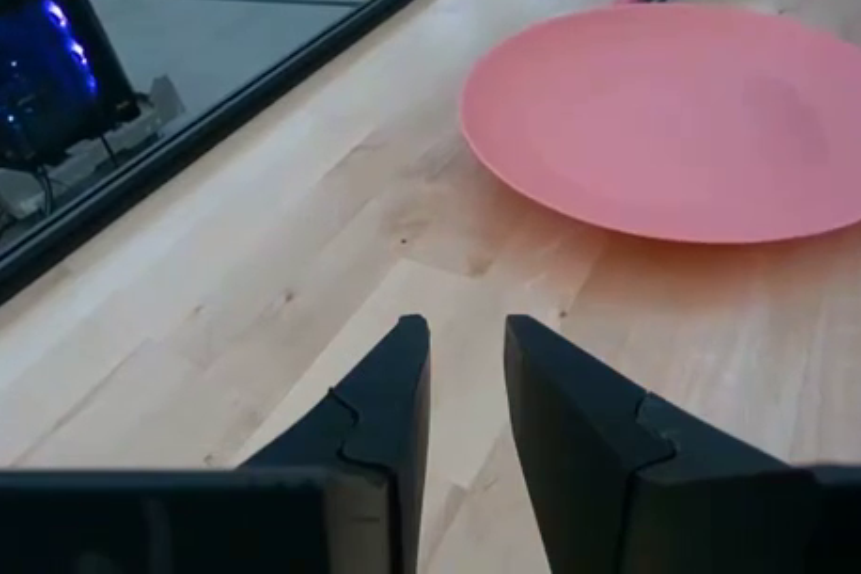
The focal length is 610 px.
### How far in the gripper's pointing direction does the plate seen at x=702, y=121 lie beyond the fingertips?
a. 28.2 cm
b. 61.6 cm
a. 28.2 cm

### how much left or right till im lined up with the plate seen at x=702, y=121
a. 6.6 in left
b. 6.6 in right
b. 6.6 in right

